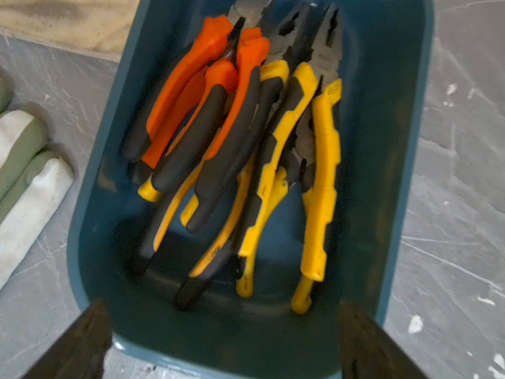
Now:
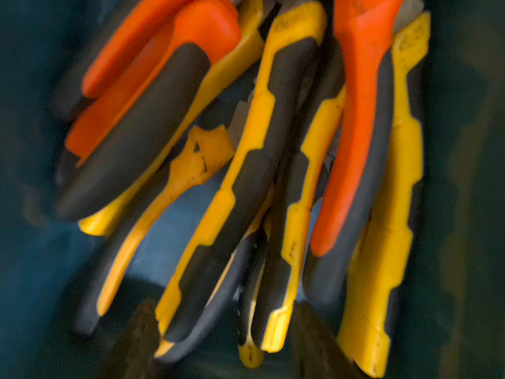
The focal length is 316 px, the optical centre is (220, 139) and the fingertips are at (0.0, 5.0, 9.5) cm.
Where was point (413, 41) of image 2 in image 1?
[334, 90]
